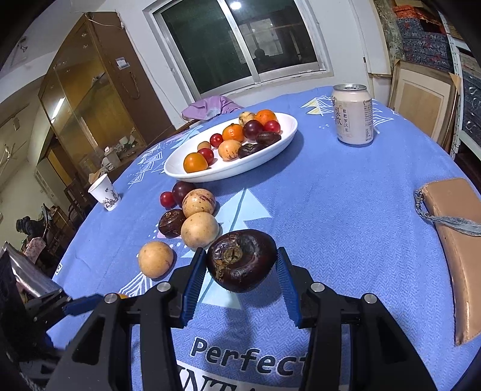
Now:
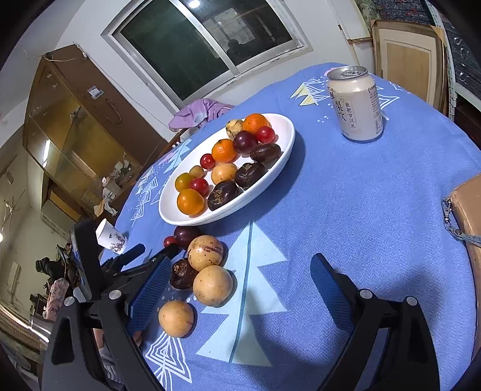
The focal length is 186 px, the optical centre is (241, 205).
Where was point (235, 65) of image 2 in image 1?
[258, 72]
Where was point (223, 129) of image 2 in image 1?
[236, 119]
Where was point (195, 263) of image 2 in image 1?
[189, 208]
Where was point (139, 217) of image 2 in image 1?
[137, 182]
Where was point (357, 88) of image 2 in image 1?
[354, 99]
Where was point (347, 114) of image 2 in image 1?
[343, 119]
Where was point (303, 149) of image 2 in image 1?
[301, 142]
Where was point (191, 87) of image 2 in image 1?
[212, 83]
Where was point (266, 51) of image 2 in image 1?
[290, 66]
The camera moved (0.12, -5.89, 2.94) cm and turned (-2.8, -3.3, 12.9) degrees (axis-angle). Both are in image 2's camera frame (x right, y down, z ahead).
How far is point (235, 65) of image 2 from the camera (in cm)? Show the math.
In image 1: (258, 72)
Lens distortion: too large to triangulate
Depth ~ 109.6 cm
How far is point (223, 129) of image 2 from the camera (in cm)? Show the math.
In image 1: (236, 119)
Lens distortion: too large to triangulate
Depth ~ 38.0 cm
